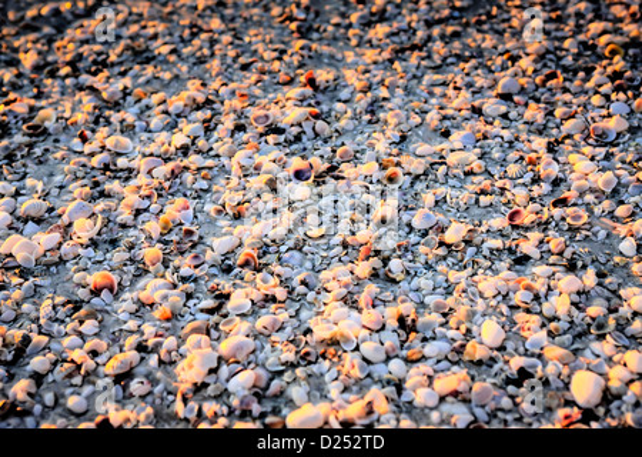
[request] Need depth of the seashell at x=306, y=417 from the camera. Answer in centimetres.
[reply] 56.5 centimetres
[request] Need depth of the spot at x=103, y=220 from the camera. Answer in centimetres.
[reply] 71.8 centimetres
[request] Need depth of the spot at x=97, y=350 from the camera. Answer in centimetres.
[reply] 61.5 centimetres
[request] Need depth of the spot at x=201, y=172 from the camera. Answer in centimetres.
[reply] 76.8 centimetres
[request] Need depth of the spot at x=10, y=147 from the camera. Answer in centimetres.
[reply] 81.2 centimetres
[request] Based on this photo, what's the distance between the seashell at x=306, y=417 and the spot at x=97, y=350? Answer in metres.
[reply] 0.188 metres
